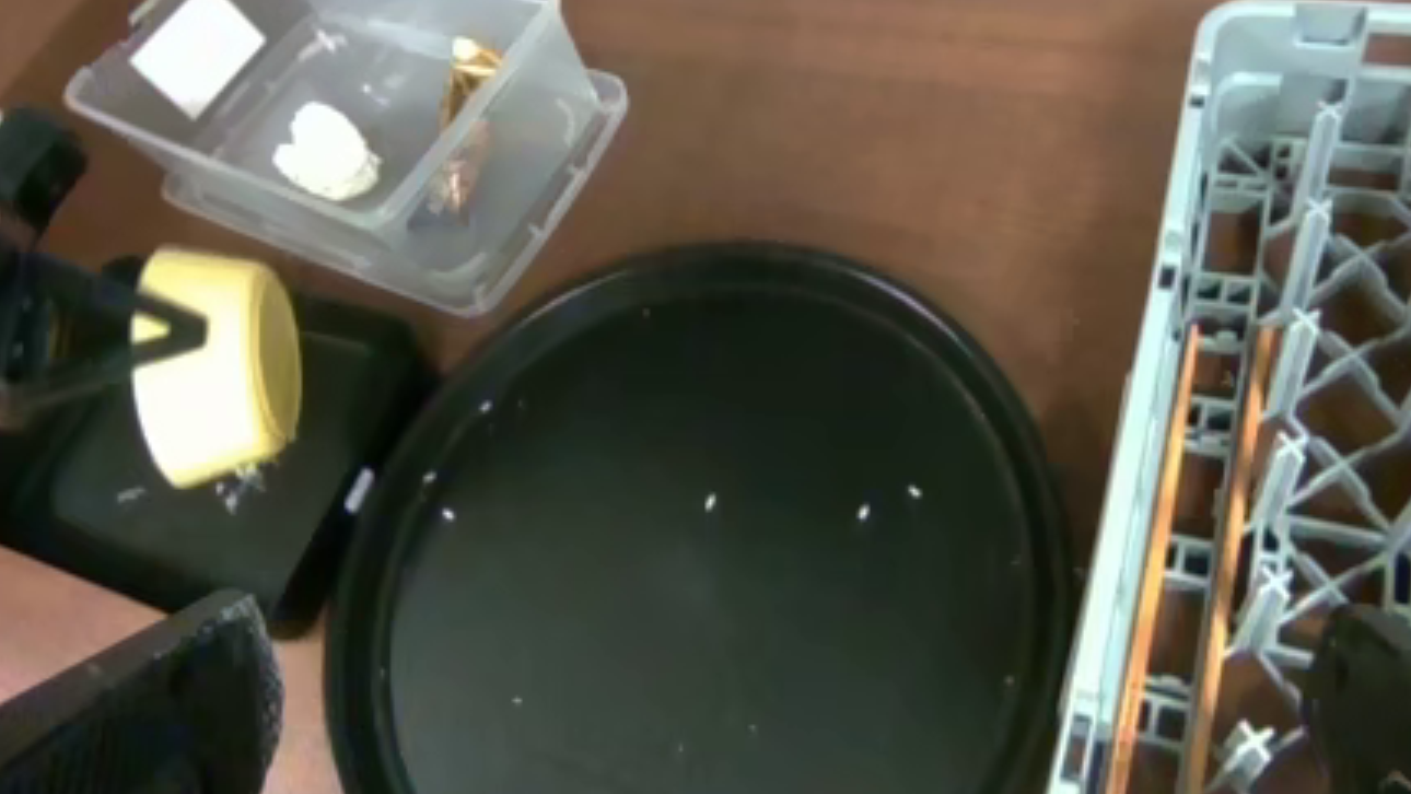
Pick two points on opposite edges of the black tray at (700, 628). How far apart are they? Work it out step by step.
Actual size ≈ 36.1 cm
Edges: (352, 551), (1068, 551)
Size in the image = 1068 - 352 = 716 px
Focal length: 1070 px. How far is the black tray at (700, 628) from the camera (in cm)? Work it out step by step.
Depth = focal length · actual size / size in the image = 1070 · 36.1 / 716 = 53.9 cm
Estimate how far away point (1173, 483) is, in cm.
46.6
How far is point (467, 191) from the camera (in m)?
0.598
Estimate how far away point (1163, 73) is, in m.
0.614
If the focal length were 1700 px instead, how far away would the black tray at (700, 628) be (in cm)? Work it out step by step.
Depth = focal length · actual size / size in the image = 1700 · 36.1 / 716 = 85.7 cm
